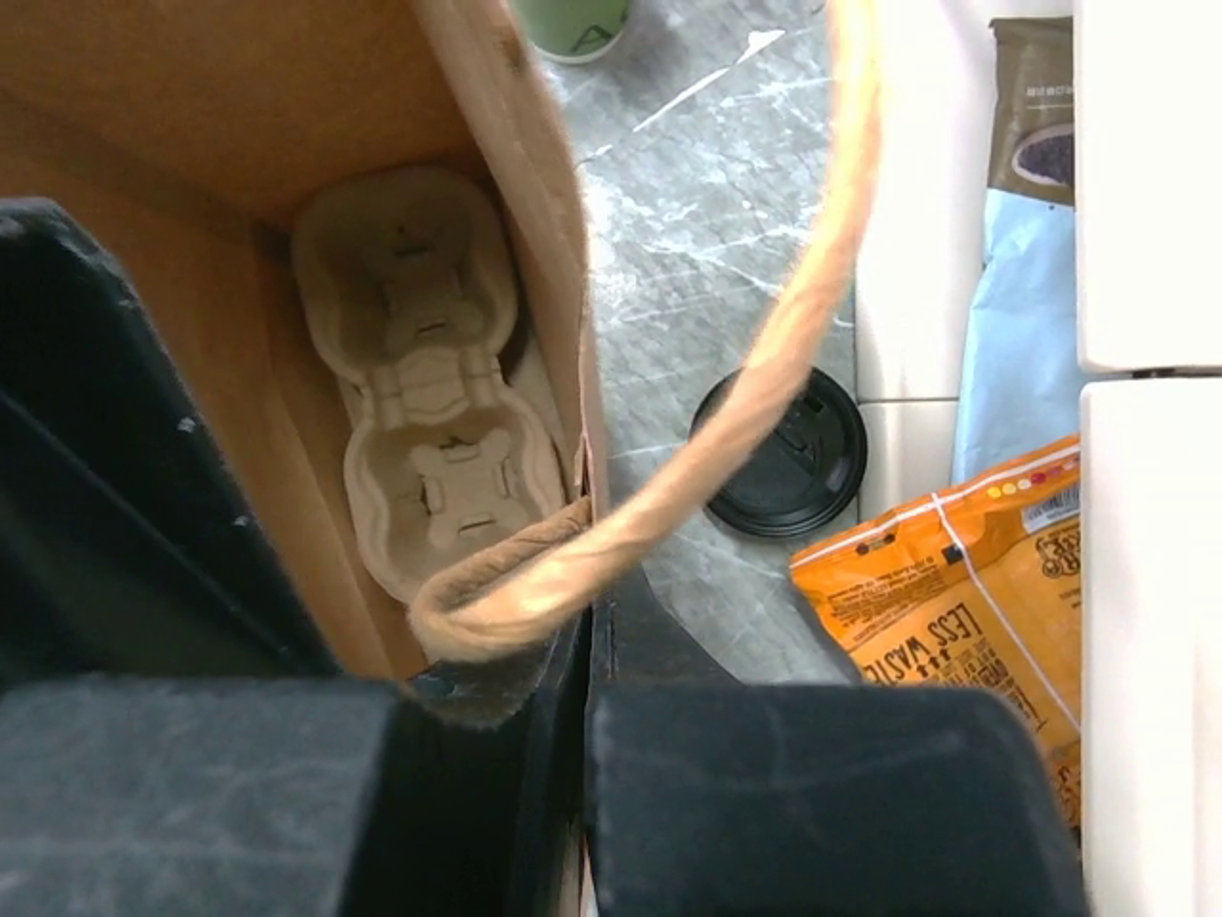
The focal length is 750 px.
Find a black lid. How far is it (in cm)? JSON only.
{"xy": [804, 472], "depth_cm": 40.1}
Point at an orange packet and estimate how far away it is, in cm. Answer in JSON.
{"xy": [951, 591], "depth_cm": 37.0}
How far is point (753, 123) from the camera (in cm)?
41.5
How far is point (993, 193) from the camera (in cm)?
36.6
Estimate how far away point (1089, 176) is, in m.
0.203
